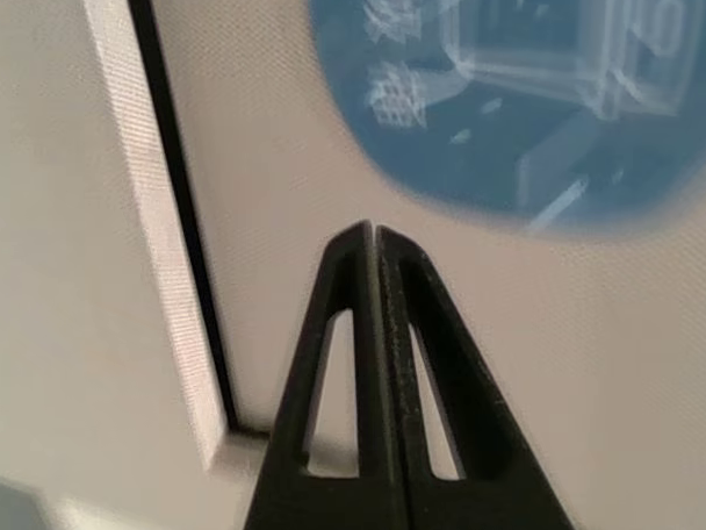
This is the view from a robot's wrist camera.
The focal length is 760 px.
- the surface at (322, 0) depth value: 6.8 inches
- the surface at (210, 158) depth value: 8.4 inches
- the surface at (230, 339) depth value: 10.0 inches
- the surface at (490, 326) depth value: 8.0 inches
